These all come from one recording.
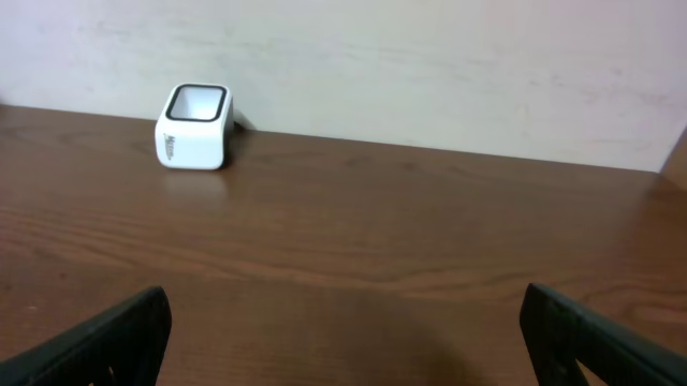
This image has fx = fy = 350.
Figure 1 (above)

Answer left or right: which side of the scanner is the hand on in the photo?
right
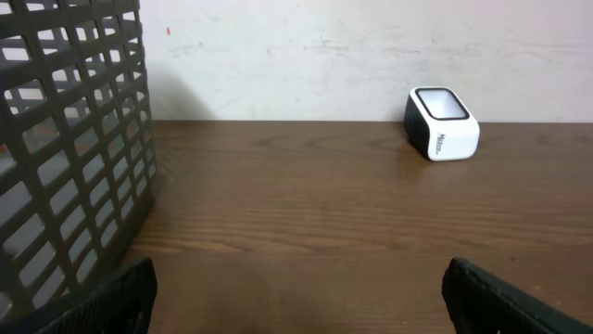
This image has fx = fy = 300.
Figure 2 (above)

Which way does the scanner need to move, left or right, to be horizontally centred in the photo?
left
